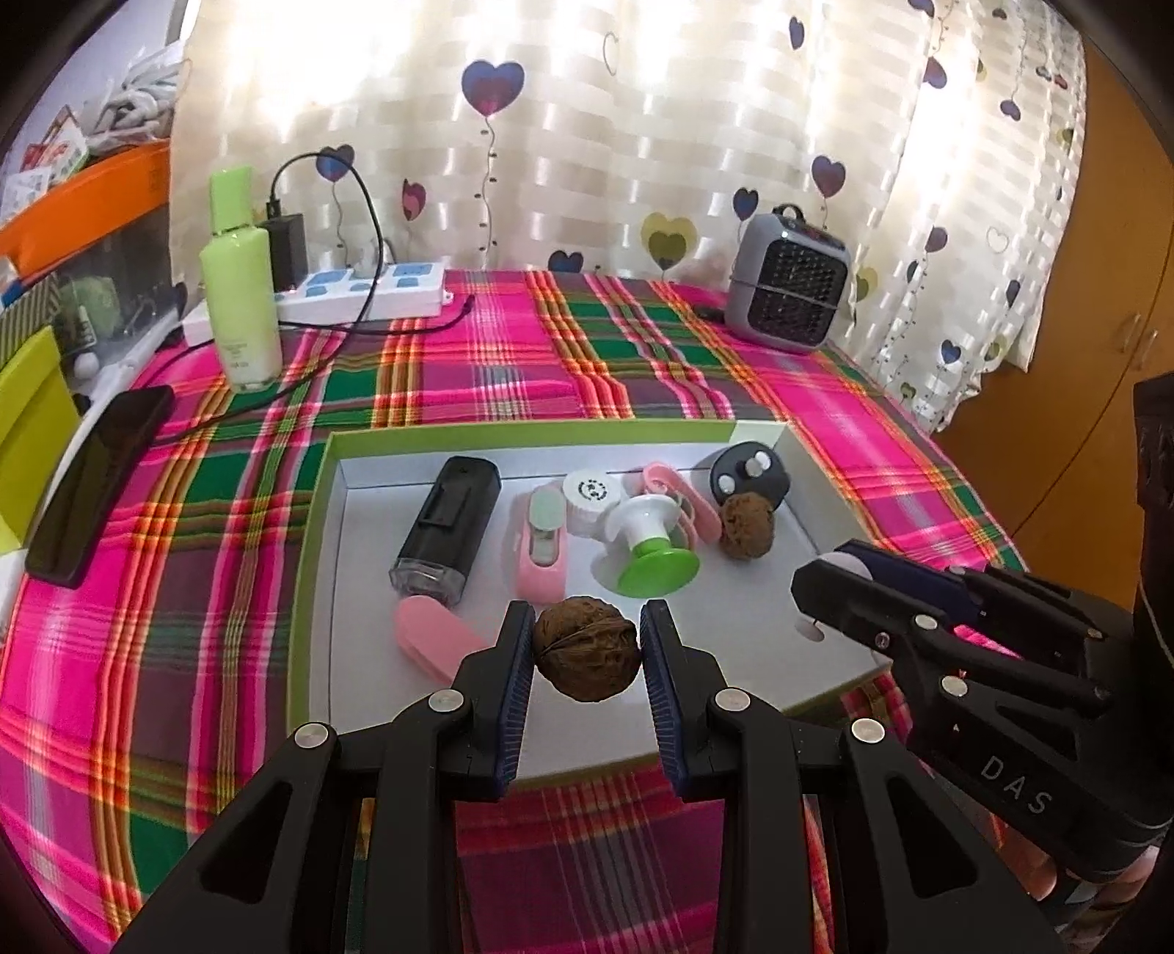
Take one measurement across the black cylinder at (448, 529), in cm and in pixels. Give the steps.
True size ≈ 2.7 cm
Edge pixels: (416, 518), (481, 542)
Apparent size = √((481 - 416)² + (542 - 518)²) = 69 px
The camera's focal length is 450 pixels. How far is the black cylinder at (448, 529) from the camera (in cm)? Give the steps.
Depth = focal length · true size / apparent size = 450 · 2.7 / 69 = 17.6 cm
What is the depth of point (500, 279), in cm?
41.2
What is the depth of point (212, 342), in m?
0.28
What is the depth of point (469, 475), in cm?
18.8
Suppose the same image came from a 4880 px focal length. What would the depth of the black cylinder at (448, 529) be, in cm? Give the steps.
Depth = focal length · true size / apparent size = 4880 · 2.7 / 69 = 191.0 cm
